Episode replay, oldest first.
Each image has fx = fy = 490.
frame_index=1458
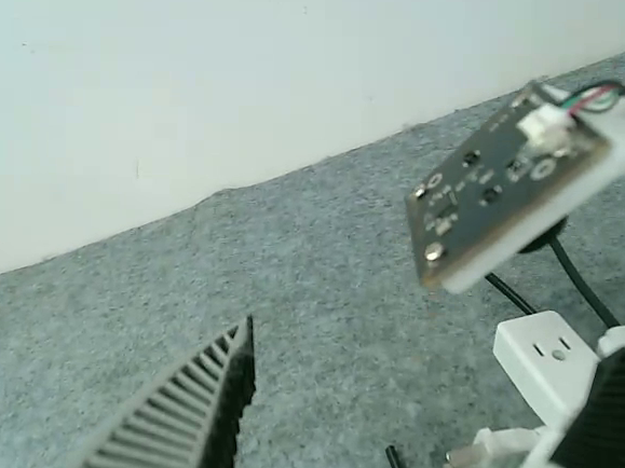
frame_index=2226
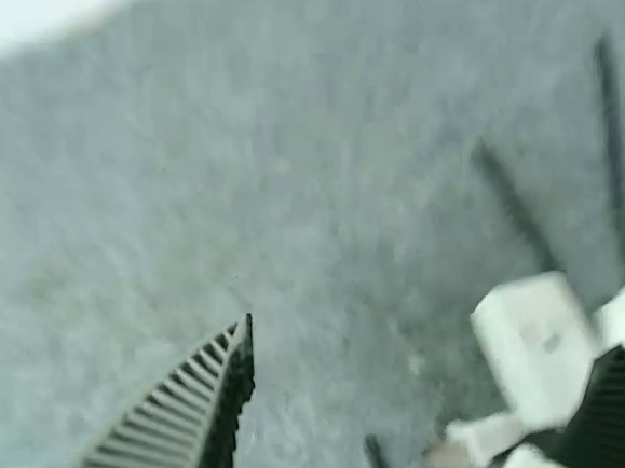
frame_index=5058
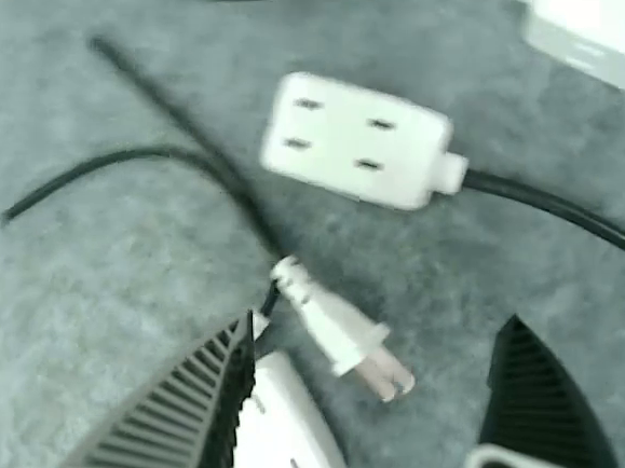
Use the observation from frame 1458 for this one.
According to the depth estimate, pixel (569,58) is 435 mm from the camera.
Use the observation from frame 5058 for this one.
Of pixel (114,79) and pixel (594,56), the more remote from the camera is pixel (114,79).
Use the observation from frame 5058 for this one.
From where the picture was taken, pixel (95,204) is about 180 mm away.
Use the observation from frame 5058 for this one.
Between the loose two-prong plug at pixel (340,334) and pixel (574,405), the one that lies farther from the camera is the loose two-prong plug at pixel (340,334).
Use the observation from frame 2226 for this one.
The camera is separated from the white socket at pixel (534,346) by 173 mm.
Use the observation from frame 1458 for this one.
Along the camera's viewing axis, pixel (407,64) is 420 mm out.
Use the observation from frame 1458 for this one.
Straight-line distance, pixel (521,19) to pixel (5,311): 506 mm.
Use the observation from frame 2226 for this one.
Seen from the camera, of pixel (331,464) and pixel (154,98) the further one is pixel (154,98).
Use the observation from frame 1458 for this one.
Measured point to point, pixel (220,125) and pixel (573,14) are 311 mm apart.
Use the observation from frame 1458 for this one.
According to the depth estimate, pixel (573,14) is 414 mm from the camera.
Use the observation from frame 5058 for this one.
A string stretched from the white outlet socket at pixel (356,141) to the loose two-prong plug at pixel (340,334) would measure 55 mm.
